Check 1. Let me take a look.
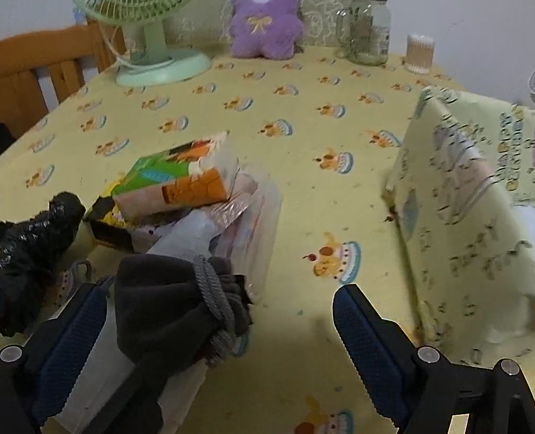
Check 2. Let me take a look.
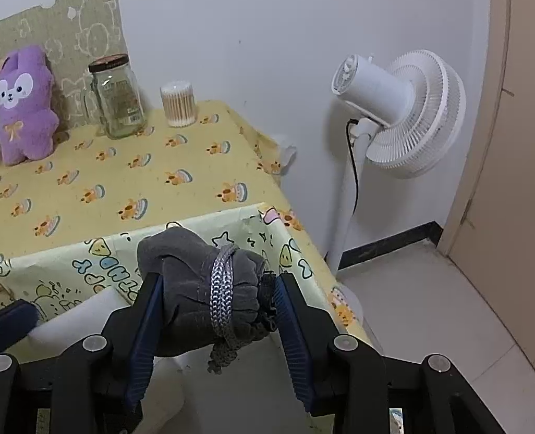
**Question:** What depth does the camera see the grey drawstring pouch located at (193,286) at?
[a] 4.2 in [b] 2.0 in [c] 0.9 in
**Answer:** a

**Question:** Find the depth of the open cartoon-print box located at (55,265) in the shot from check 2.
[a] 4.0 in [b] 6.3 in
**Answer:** b

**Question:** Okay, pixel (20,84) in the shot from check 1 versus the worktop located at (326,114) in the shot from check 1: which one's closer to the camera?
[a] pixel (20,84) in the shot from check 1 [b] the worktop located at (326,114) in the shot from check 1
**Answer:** b

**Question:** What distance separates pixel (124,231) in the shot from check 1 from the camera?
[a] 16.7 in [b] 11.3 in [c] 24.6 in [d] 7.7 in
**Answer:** d

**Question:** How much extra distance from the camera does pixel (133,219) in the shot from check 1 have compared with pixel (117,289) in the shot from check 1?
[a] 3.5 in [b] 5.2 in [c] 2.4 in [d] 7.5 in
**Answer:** c

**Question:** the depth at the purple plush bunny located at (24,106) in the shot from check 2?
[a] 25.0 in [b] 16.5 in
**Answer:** b

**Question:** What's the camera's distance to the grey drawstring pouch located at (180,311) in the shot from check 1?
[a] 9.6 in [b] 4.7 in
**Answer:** b

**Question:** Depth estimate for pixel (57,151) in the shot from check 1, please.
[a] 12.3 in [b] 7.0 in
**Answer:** a

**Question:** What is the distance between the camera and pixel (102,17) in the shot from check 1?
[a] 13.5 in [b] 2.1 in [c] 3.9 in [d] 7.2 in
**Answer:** a

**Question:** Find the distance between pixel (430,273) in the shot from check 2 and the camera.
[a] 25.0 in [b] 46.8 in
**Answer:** b

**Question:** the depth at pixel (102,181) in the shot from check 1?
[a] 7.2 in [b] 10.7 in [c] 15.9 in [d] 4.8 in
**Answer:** b

